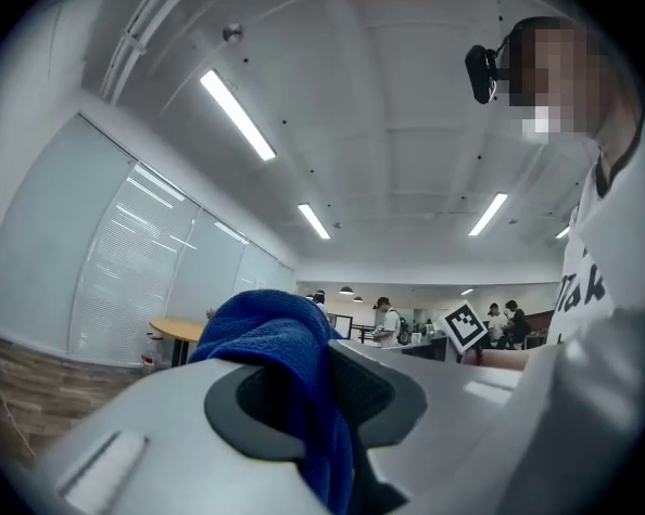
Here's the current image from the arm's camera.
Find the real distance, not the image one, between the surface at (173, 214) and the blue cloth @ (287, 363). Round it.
2.6 m

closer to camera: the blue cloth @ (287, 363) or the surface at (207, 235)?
the blue cloth @ (287, 363)

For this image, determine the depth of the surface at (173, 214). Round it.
1.7 m

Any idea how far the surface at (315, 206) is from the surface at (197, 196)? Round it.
2.4 m

